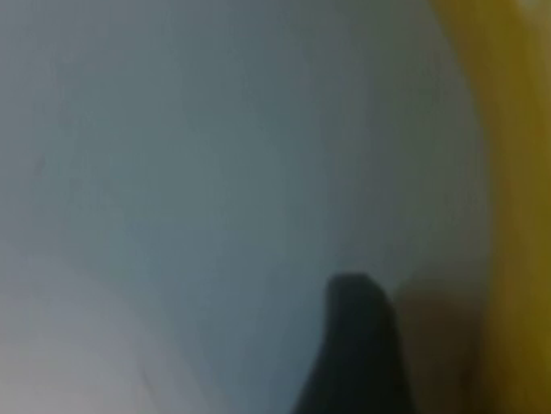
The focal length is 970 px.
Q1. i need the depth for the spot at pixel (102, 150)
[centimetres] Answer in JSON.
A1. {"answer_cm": 12.8}

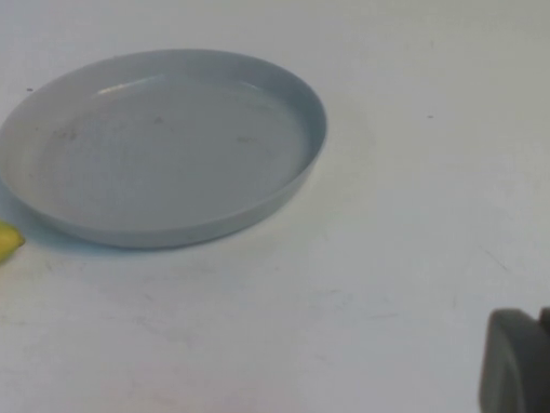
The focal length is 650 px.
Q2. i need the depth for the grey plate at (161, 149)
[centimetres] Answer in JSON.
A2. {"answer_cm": 38.1}

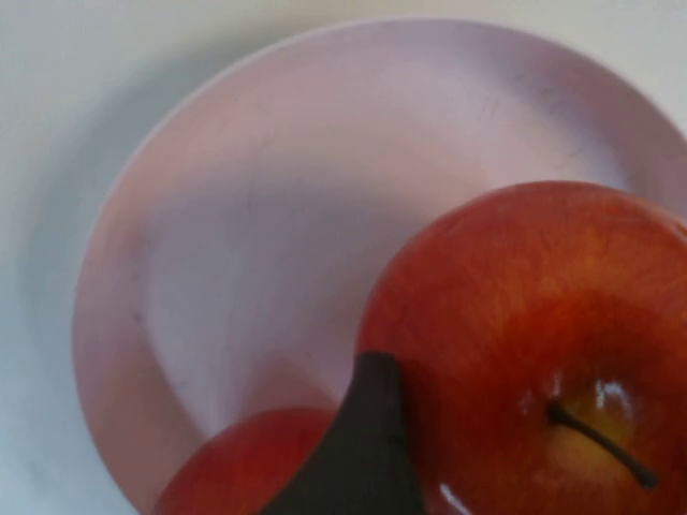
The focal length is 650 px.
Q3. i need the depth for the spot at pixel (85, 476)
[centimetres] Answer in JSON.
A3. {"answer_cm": 23.9}

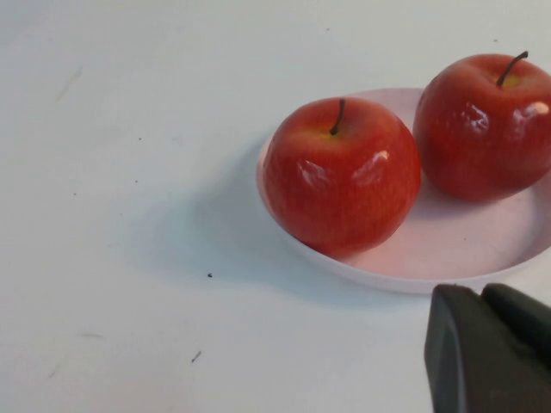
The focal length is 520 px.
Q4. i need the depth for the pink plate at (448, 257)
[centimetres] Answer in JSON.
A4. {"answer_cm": 28.3}

